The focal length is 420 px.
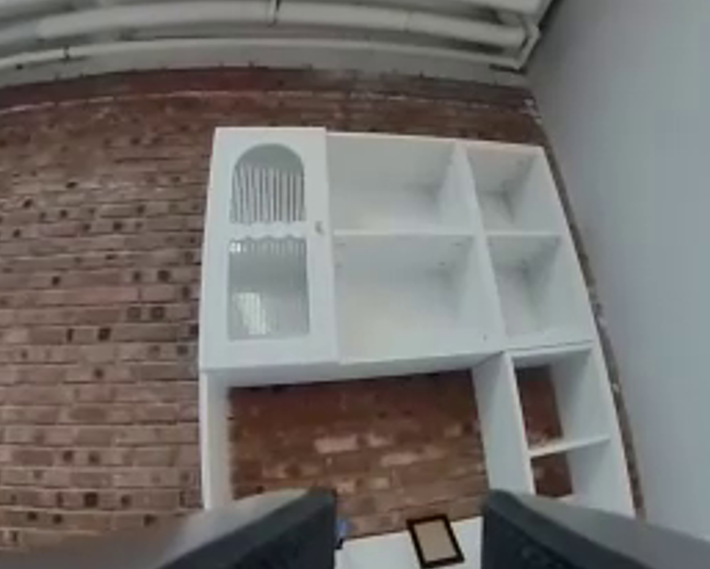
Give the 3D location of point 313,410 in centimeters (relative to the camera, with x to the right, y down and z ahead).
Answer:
(-12.0, 35.6, 115.3)

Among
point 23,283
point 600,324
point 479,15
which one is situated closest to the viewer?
point 23,283

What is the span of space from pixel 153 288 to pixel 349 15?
1.170m

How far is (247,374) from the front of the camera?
3.040ft

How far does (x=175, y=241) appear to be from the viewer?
128.8cm

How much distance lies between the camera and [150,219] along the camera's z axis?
1307mm

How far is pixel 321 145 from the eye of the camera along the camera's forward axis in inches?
43.17

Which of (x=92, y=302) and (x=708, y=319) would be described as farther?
(x=92, y=302)

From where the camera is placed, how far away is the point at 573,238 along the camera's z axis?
148.5 centimetres

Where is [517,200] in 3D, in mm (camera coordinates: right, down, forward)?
(554, -291, 1338)

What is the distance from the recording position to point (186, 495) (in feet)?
3.363

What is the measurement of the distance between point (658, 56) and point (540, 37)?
2.495 feet

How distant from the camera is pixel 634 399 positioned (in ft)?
3.884

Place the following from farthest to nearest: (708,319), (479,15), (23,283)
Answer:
(479,15) → (23,283) → (708,319)

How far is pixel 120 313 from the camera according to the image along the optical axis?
1186 mm

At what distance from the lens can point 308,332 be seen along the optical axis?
0.905m

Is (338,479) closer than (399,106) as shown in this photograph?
Yes

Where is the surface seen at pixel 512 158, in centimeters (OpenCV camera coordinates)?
(50.0, -40.7, 124.4)

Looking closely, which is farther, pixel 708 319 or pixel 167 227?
pixel 167 227

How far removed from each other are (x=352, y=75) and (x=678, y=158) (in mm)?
1281

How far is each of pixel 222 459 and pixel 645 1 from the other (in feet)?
6.079

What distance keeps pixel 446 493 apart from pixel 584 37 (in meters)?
1.714

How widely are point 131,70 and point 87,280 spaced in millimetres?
934
